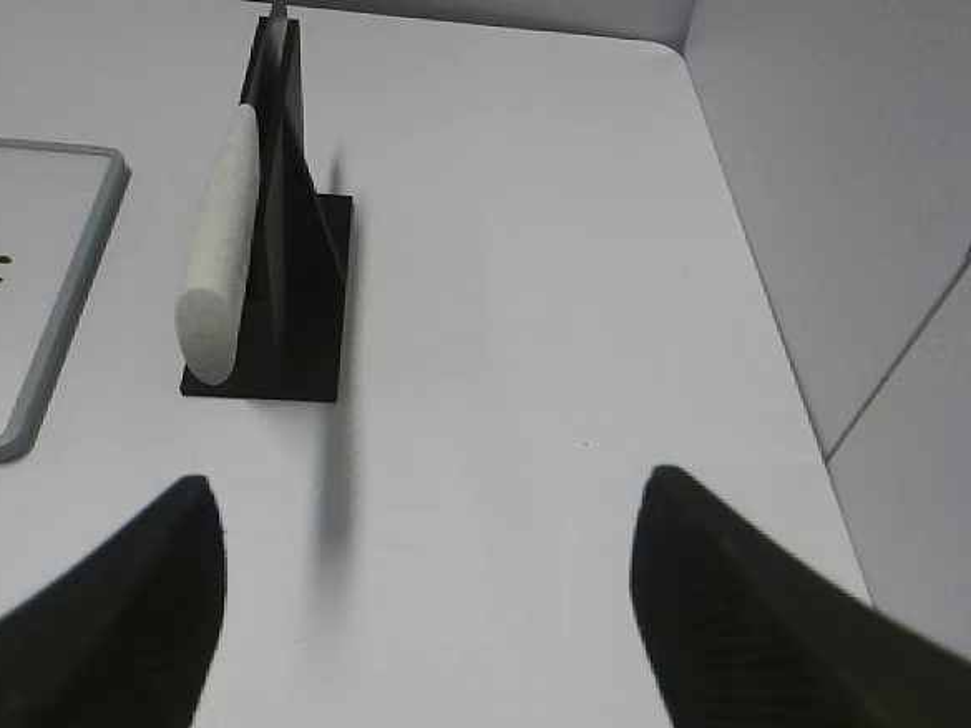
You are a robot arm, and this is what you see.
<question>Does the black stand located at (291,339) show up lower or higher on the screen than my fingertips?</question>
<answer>In the photo, the black stand located at (291,339) appears higher than the fingertips.</answer>
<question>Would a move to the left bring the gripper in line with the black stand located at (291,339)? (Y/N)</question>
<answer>Y</answer>
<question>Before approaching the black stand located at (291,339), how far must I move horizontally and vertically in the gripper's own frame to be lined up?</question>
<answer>The gripper should go 0.071 metres to the left and 0.091 metres down.</answer>
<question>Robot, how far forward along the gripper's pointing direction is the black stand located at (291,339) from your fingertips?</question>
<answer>That'd be 0.299 metres.</answer>
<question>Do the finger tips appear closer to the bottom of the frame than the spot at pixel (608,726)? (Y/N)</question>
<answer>N.</answer>
